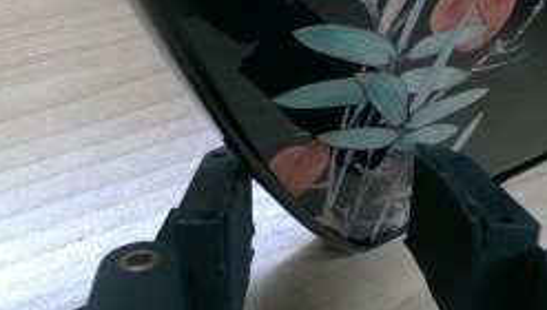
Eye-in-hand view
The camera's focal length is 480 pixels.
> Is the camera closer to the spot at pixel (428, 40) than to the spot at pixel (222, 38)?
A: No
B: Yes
A: No
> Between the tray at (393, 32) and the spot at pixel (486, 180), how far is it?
0.03 m
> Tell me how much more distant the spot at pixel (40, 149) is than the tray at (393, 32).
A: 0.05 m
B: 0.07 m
A: 0.05 m
